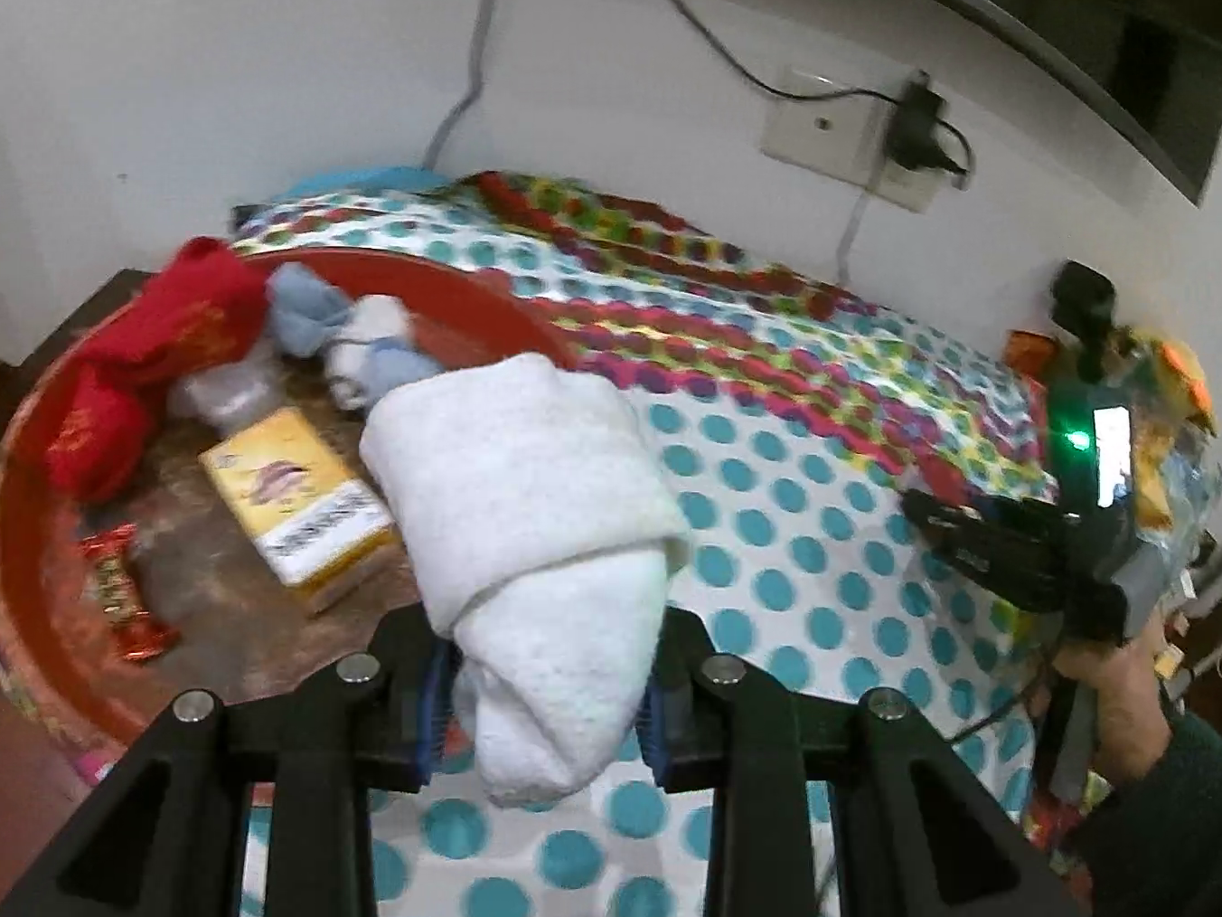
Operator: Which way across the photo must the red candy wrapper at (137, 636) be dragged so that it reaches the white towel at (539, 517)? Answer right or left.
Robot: right
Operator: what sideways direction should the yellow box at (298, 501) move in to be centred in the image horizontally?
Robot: right
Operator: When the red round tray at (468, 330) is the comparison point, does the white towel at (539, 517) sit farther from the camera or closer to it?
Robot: closer
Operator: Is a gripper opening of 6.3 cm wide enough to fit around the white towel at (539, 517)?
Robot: yes
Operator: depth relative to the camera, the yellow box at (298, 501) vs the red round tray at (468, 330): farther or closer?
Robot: closer
